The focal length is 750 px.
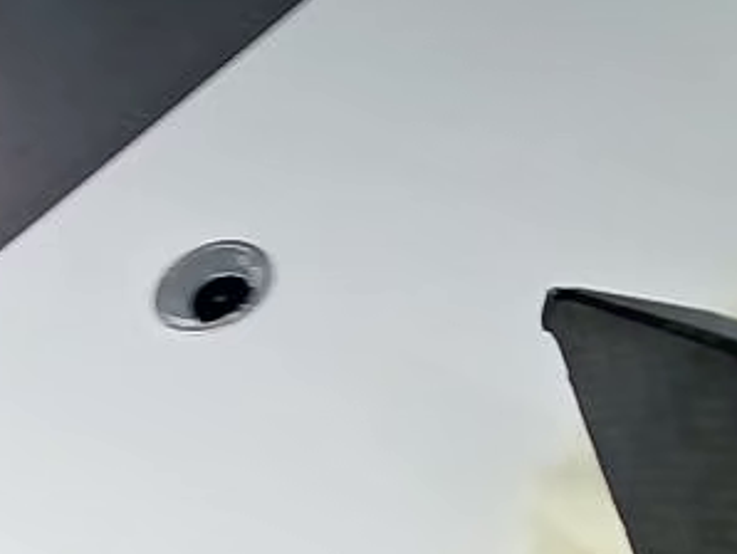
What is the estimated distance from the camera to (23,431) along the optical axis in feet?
1.041

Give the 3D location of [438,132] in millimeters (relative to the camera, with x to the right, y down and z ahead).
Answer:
(35, -76, 409)

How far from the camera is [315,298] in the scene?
0.338 metres

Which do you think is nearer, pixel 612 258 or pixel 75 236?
pixel 612 258

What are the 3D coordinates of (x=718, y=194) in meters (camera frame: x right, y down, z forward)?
(0.134, -0.032, 0.324)

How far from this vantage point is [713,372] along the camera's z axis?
7.2cm

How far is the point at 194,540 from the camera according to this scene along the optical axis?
258 millimetres

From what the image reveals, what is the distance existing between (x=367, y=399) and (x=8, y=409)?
173mm

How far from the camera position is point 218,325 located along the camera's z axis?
339 millimetres

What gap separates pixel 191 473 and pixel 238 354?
0.061 meters

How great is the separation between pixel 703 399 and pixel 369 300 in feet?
0.841

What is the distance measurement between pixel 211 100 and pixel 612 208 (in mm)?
280

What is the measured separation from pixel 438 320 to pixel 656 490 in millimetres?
229

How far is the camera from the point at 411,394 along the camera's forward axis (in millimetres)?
285

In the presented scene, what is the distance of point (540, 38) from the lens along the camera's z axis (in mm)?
450

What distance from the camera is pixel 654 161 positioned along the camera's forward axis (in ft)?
1.144

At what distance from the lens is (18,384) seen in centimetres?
34.0

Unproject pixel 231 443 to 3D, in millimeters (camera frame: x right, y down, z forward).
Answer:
(-54, 65, 286)

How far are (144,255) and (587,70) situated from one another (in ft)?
0.820
